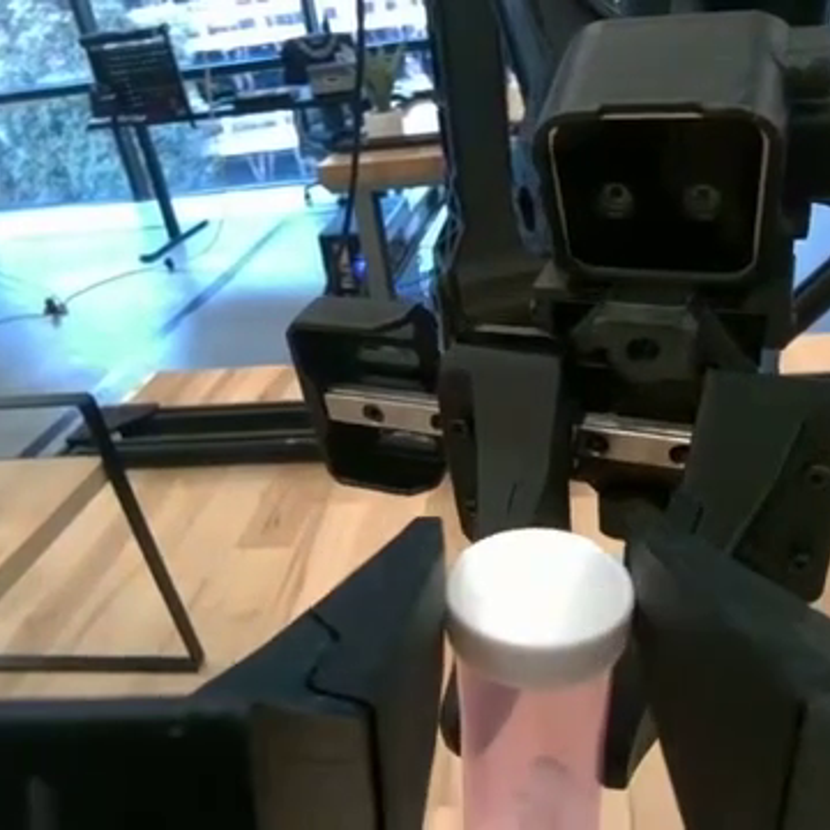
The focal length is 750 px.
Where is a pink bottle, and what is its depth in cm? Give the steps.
Location: (540, 598)
Endpoints: (459, 678), (607, 678)
Apparent size = 607 - 459 = 148 px
Physical size ≈ 2.0 cm
Depth = focal length × physical size / apparent size = 750 × 2.0 / 148 = 10.1 cm
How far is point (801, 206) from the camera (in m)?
0.158
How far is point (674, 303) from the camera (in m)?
0.169
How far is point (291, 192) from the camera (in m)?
4.399
